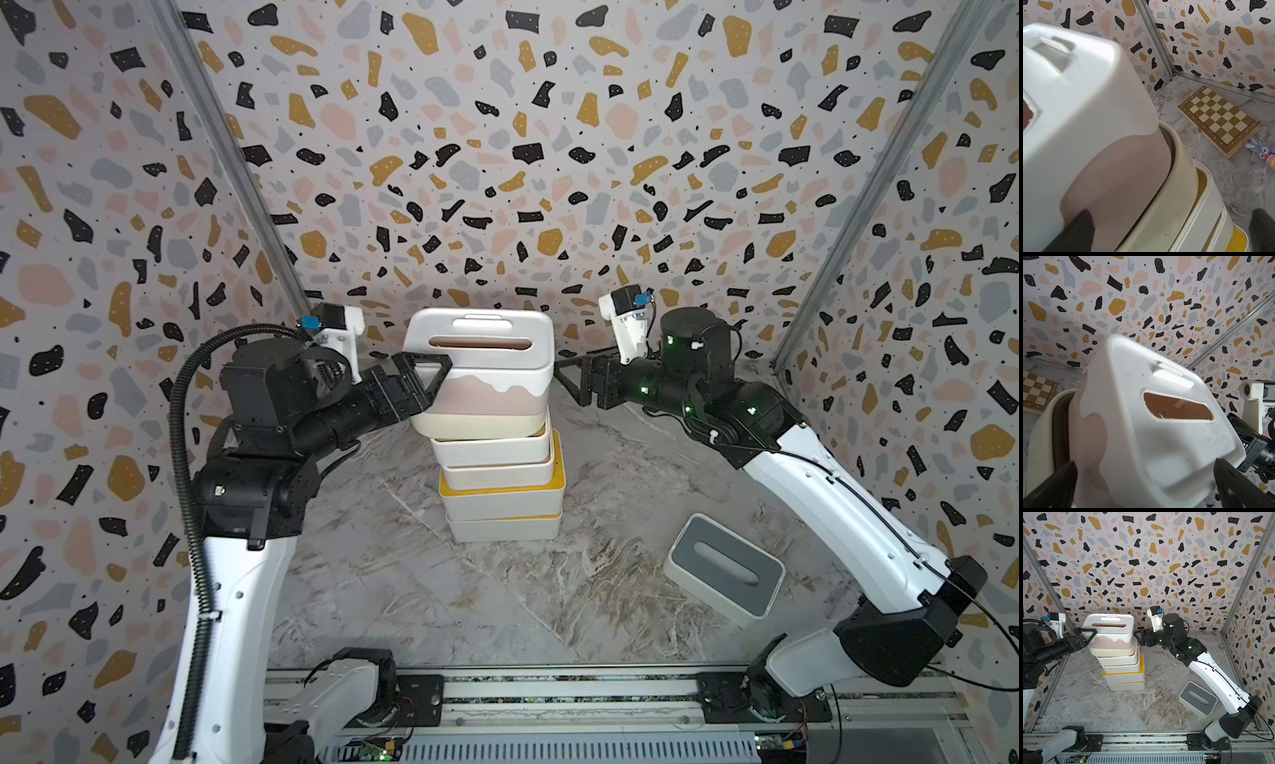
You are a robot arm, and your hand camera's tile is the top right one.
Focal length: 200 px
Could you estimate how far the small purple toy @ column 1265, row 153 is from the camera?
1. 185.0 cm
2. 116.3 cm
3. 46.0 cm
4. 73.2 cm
3
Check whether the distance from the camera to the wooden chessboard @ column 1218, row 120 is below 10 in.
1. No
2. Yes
1
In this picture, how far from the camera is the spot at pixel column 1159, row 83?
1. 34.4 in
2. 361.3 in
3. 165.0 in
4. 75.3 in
1
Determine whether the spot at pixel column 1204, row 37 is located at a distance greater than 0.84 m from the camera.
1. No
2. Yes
1
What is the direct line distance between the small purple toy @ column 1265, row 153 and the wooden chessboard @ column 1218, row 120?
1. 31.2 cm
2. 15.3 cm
2
